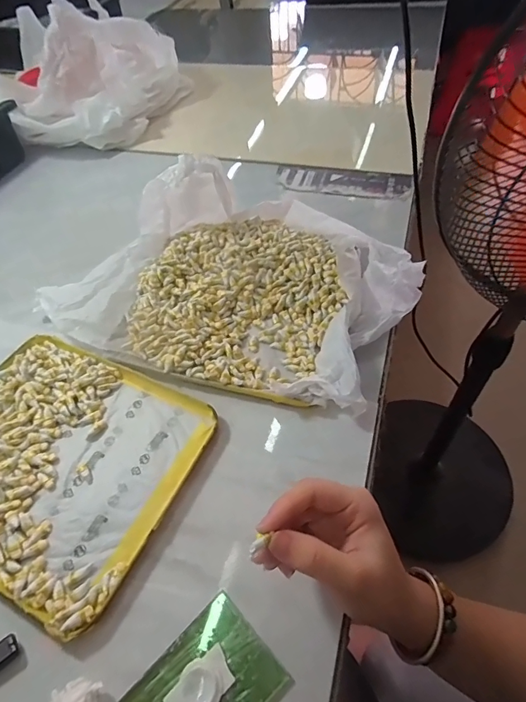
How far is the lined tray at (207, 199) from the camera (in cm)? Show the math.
Edges: (86, 275), (364, 408)
Real size ≈ 34.1 cm
Size in the image = √((364 - 86)² + (408 - 275)²) = 308 px
Focal length ≈ 410 px
Distance = focal length × real size / size in the image = 410 × 34.1 / 308 = 45.4 cm
